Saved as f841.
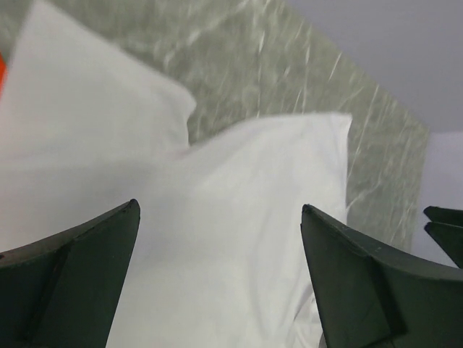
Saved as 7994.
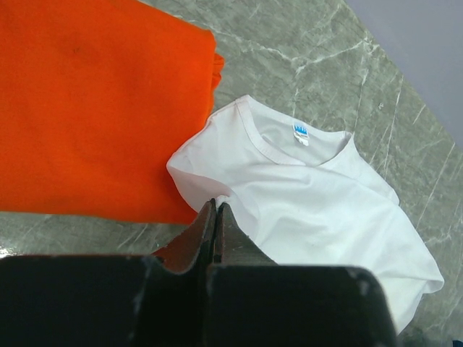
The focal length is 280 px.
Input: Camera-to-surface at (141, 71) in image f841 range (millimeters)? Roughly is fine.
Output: 284 mm.
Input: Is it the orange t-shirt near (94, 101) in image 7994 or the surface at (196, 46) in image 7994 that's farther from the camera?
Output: the surface at (196, 46) in image 7994
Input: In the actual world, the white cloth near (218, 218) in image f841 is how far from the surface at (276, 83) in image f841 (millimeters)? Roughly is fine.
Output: Best guess: 208 mm.
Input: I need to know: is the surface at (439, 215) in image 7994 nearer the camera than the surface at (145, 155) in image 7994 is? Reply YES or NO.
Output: NO
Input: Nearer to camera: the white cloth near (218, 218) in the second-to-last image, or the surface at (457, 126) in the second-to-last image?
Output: I'd say the white cloth near (218, 218) in the second-to-last image.
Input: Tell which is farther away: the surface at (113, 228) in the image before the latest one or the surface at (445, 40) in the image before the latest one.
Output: The surface at (445, 40) in the image before the latest one is further away.
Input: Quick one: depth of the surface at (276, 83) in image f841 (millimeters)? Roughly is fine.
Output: It's roughly 404 mm from the lens.
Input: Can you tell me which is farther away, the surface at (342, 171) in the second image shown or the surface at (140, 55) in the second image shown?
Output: The surface at (342, 171) in the second image shown is deeper.
